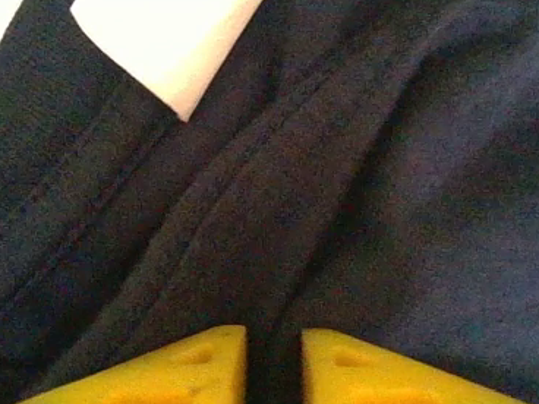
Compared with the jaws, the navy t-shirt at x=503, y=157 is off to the right.
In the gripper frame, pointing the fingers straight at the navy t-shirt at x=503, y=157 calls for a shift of 0.04 m right and 0.03 m up.
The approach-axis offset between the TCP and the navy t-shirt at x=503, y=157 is 0.02 m.
